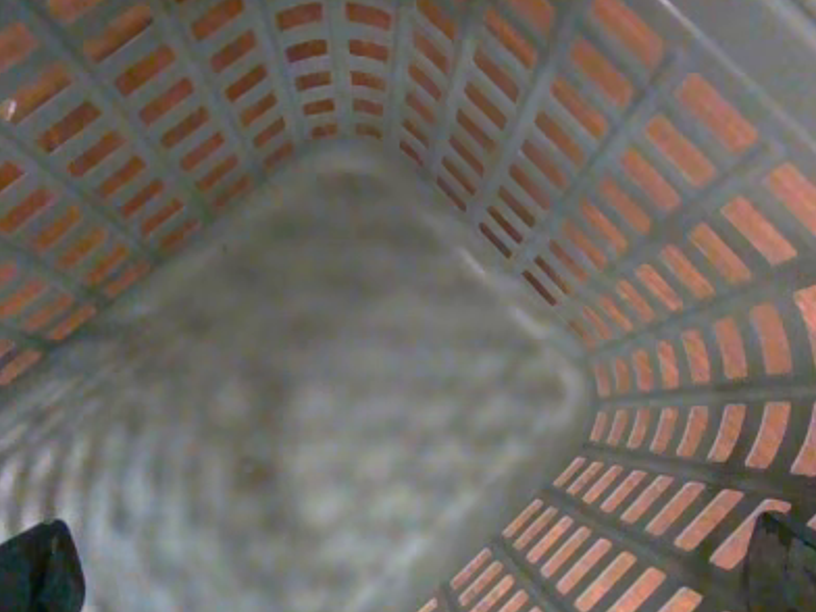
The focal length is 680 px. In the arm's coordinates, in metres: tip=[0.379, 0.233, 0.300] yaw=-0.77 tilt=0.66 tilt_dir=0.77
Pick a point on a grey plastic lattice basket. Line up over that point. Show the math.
Grey plastic lattice basket: at (567, 227)
Spot straight below the gripper: (401, 481)
Offset right in the image ≈ 0.072 m
Offset up in the image ≈ 0.114 m
Image right, in the arm's axes = (cos(yaw), sin(yaw)) = (cos(-0.77), sin(-0.77)) = (0.718, -0.696)
Image up, in the arm's axes = (-sin(yaw), cos(yaw)) = (0.696, 0.718)
Move = offset right × image right + offset up × image up = 0.072 × (0.718, -0.696) + 0.114 × (0.696, 0.718) = (0.131, 0.032) m
Goal = tip + move = (0.379, 0.233) + (0.131, 0.032) = (0.510, 0.265) m
Length of the move = √(0.131² + 0.032²) = 0.135 m
Already lined up (within 0.02 m)? 0.135 ≥ 0.02, so no
